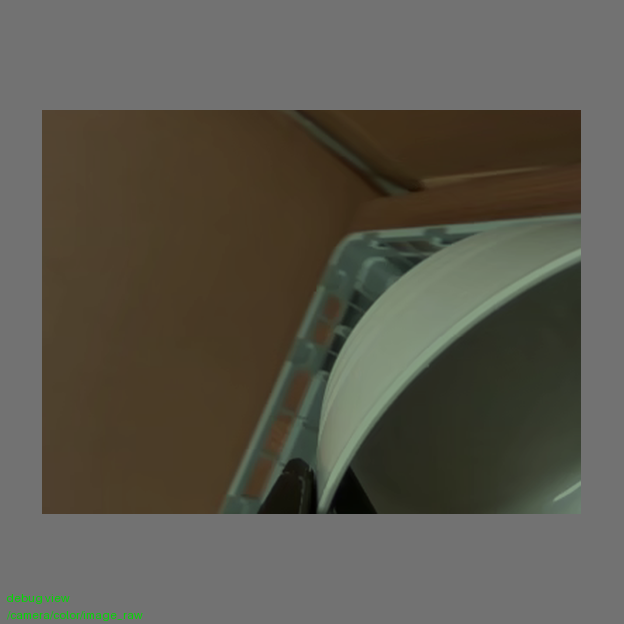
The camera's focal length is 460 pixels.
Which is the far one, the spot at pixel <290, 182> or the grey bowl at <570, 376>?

spot at pixel <290, 182>

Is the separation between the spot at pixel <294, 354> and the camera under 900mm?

Yep.

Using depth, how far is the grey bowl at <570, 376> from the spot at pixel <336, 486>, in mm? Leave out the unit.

89

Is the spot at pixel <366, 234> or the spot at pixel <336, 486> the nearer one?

spot at pixel <336, 486>

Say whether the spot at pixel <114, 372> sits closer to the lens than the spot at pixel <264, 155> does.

Yep.

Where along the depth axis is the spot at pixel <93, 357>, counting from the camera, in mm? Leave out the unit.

569

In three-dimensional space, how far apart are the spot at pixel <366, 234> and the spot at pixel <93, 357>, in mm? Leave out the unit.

366

